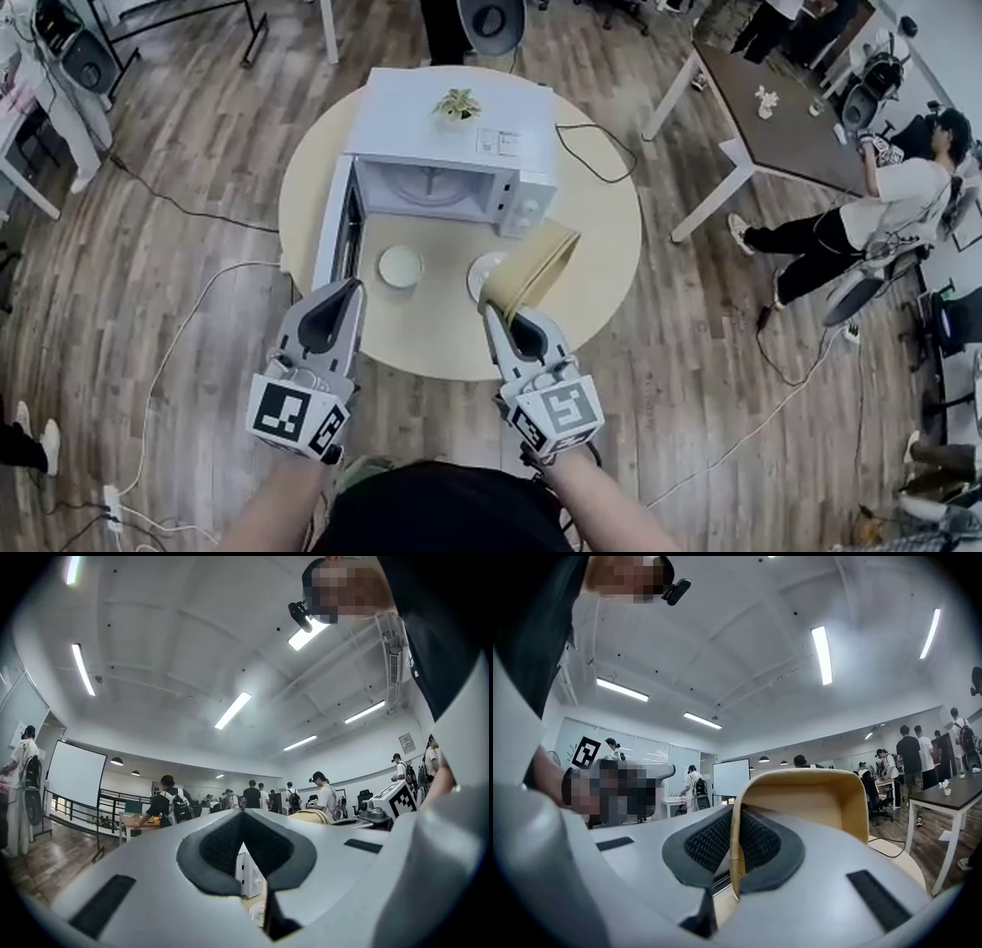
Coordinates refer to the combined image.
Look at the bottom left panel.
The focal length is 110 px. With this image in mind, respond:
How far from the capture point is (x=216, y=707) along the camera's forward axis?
327.7 cm

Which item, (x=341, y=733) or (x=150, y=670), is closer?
(x=150, y=670)

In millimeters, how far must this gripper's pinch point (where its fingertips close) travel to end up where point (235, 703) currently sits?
2152

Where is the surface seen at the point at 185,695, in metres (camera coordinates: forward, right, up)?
(1.946, -1.078, 1.074)

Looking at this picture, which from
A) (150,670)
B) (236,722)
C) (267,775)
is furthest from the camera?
(267,775)

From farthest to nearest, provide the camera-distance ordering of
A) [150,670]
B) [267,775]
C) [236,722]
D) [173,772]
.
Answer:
[173,772]
[267,775]
[236,722]
[150,670]

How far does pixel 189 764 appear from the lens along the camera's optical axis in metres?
3.282

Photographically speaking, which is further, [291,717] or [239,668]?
[291,717]

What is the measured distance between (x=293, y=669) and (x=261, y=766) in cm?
388.1

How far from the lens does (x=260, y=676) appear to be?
238.3cm

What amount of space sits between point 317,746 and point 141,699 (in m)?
6.740

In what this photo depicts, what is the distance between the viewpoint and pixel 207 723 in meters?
3.896

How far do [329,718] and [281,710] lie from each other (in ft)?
5.611

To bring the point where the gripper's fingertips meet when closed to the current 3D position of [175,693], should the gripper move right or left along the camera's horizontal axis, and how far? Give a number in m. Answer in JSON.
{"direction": "left", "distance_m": 1.254}

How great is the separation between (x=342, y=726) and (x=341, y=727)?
0.135 feet

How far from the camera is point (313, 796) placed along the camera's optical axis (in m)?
4.255

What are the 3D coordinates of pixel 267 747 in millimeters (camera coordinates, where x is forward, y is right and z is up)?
(5315, 1202, 205)

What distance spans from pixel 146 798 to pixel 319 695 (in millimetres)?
9357

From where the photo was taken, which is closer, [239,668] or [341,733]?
[239,668]

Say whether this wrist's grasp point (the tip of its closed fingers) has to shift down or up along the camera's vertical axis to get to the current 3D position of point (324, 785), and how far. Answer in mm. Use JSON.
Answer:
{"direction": "down", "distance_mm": 507}

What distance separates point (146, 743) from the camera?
270.6cm

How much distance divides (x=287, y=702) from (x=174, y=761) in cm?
362.8

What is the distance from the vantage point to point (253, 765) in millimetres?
4811

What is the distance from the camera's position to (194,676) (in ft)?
7.720

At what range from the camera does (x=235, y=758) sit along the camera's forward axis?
4.417 metres

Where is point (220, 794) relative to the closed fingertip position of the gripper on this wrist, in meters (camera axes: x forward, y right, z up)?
(7.426, -1.477, -2.826)

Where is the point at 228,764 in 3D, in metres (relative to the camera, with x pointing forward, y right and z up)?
(4.127, -0.477, -0.449)
